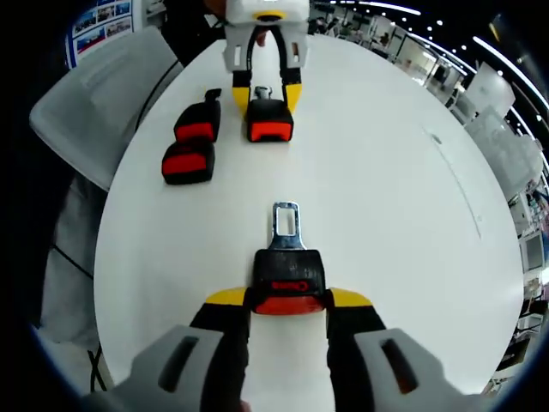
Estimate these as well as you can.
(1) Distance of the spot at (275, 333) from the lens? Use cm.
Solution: around 11.6 cm
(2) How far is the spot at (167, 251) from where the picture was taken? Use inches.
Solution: around 5.3 in
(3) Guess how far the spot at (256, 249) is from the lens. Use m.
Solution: around 0.145 m
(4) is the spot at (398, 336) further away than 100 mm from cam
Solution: no
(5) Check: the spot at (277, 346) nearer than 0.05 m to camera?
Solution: no
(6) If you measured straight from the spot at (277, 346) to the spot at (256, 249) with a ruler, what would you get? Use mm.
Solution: around 82 mm
